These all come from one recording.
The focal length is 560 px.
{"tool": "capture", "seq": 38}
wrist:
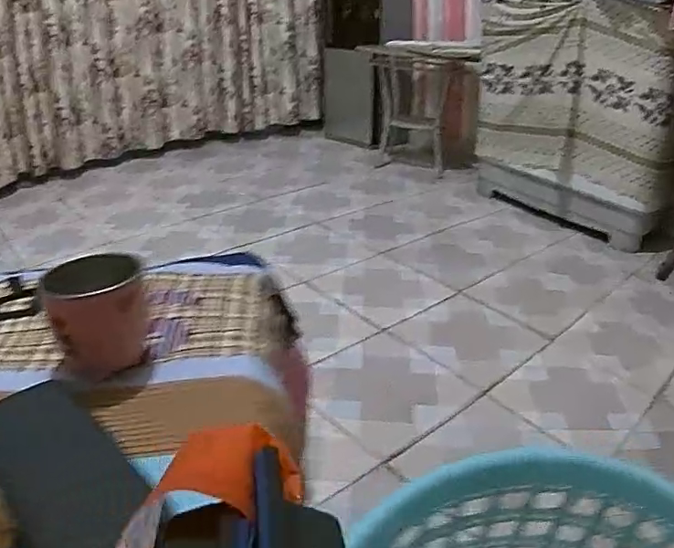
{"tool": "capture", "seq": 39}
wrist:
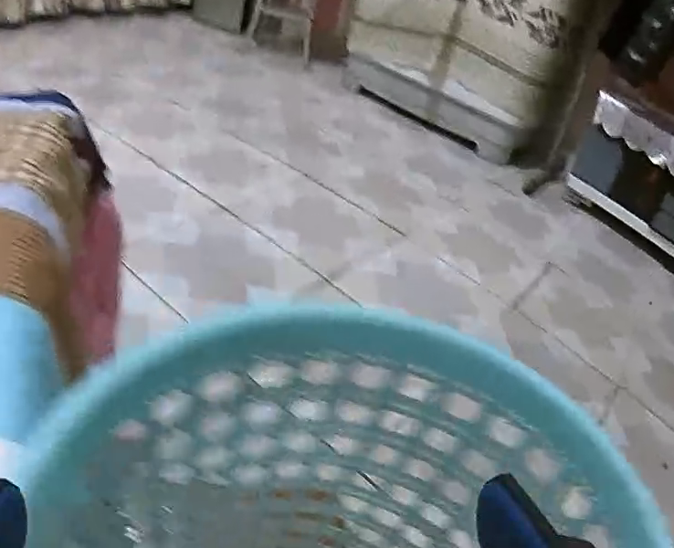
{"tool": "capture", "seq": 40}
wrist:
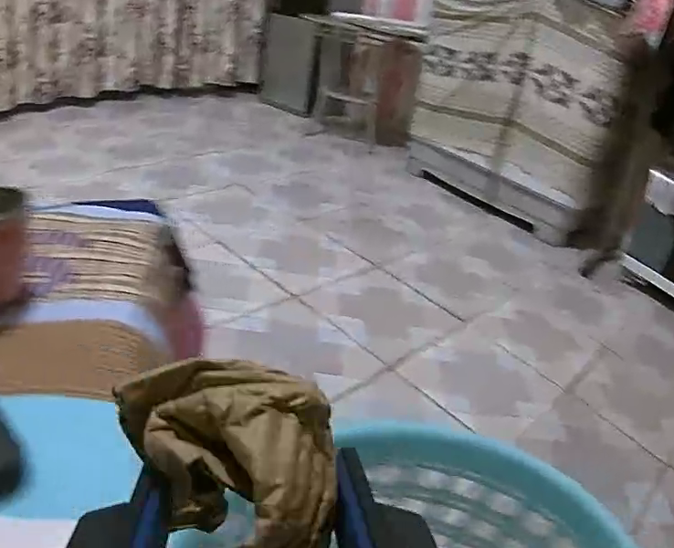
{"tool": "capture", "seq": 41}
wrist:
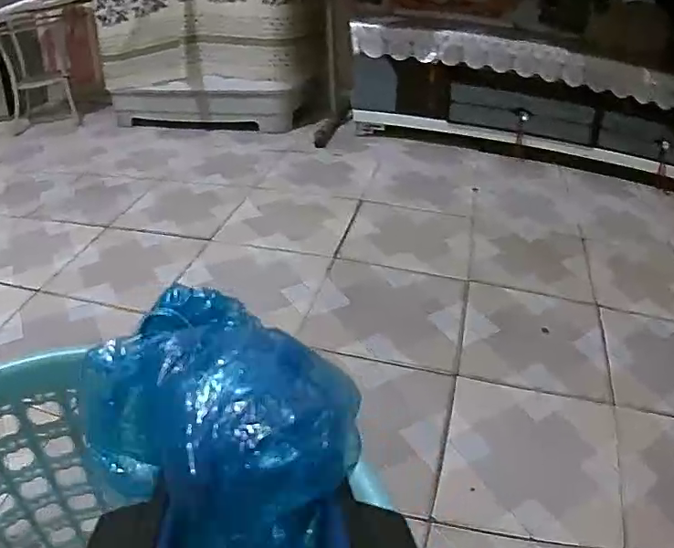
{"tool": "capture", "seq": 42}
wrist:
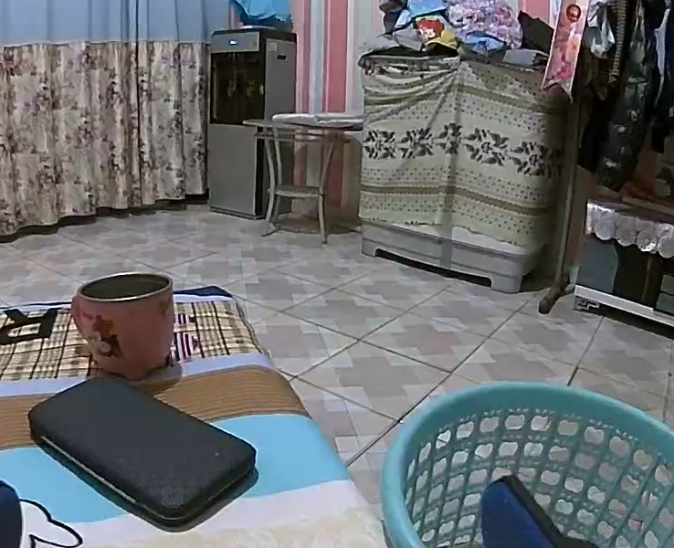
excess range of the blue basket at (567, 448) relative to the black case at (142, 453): 0.1 m
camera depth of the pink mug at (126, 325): 0.4 m
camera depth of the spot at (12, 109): 2.3 m
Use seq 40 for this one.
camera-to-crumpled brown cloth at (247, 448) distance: 0.1 m
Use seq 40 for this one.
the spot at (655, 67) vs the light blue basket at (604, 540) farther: the spot at (655, 67)
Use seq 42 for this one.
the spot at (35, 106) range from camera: 2.3 m
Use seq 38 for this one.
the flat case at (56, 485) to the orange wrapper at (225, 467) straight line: 0.2 m
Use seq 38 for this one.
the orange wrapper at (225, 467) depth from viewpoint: 0.1 m
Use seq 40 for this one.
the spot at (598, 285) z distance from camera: 1.7 m
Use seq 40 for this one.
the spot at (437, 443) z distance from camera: 0.3 m
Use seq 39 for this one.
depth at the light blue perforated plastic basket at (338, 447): 0.3 m
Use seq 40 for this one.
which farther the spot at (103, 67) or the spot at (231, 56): the spot at (231, 56)
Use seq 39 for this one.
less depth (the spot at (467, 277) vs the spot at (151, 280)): the spot at (151, 280)
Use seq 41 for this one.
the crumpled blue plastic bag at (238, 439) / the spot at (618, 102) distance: 2.0 m
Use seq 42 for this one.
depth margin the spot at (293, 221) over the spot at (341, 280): 0.8 m
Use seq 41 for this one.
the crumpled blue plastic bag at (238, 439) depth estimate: 0.1 m
